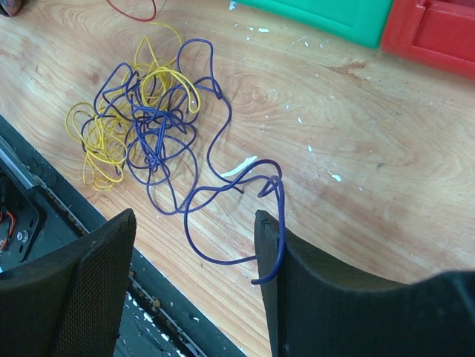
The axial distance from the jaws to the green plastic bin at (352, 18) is 9.5 cm.
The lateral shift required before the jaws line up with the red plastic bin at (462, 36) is 12.0 cm right.
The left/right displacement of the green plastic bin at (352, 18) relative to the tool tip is 8.4 cm right.
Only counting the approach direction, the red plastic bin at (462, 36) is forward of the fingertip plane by 5.9 cm.
